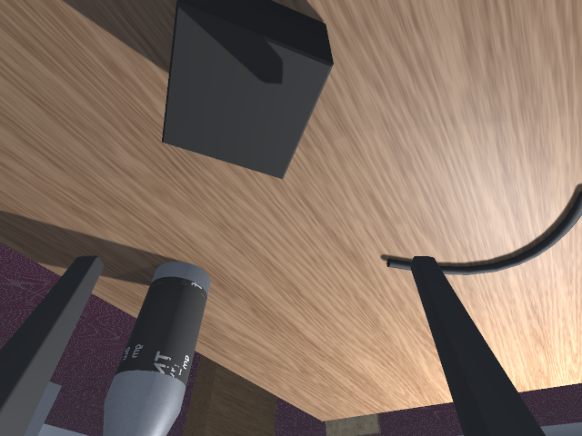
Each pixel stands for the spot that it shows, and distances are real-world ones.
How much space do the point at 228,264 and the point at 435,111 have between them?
184 mm

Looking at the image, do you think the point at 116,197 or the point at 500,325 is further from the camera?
the point at 500,325

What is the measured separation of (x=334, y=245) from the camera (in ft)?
0.818

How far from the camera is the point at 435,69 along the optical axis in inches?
6.26

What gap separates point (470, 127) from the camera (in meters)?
0.180

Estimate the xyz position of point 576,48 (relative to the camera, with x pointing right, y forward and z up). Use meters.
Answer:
(0.131, 0.151, 0.078)

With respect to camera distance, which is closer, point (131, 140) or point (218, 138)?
point (218, 138)

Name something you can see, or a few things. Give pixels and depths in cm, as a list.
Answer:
- cube [244, 81]: 11.4 cm
- bottle [158, 354]: 21.4 cm

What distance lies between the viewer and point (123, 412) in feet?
0.627

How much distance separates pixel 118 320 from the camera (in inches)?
78.83

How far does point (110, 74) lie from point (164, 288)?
0.151 m

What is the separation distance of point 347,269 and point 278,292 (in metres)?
0.068

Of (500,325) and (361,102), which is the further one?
(500,325)

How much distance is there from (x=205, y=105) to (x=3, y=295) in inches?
93.64

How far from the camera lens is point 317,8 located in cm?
14.3

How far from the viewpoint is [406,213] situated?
225 millimetres

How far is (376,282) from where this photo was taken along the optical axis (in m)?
0.281

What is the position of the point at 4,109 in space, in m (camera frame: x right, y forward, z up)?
(-0.155, 0.179, 0.059)
